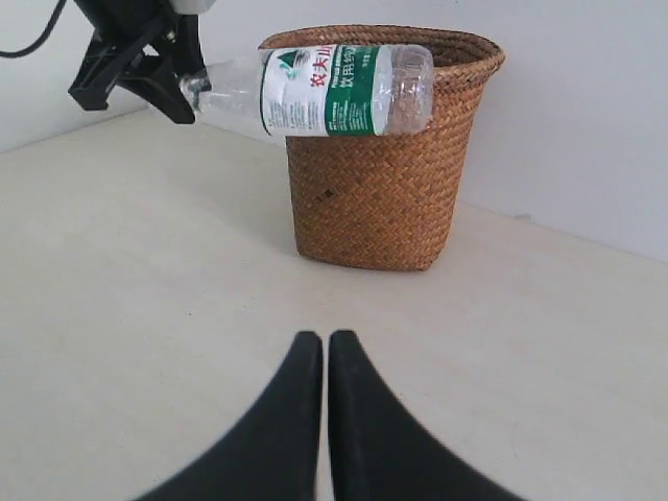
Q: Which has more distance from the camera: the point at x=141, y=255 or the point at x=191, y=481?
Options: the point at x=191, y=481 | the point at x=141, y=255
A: the point at x=141, y=255
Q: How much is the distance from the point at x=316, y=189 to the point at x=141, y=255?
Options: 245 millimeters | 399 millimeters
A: 245 millimeters
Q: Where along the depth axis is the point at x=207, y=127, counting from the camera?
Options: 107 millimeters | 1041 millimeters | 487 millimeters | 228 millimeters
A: 1041 millimeters
